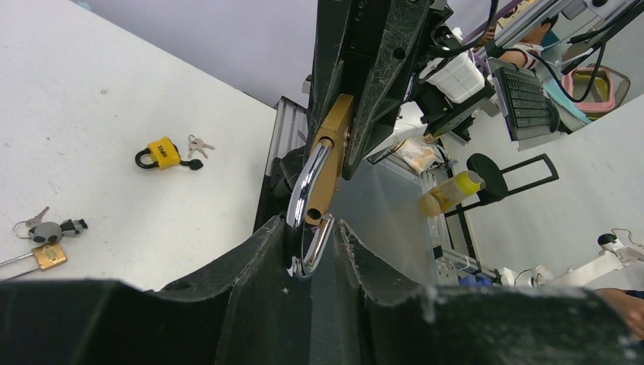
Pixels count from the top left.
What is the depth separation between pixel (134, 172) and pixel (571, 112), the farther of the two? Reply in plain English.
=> by 1632 mm
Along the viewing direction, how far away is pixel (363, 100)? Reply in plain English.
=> The depth is 197 mm.
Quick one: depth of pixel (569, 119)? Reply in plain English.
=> Depth: 2181 mm.
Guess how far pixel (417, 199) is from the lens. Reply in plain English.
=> 976 mm, roughly.
